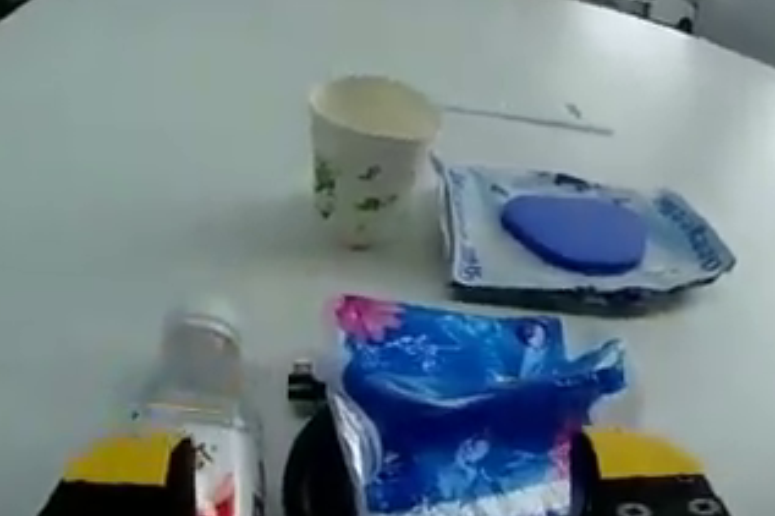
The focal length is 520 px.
An arrow in the image starts at the paper cup and ends at the blue disc. Ignoring vertical movement, which way does it point, left or right?
right
To touch the blue disc and then the paper cup, should the gripper travel to the right or left?
left
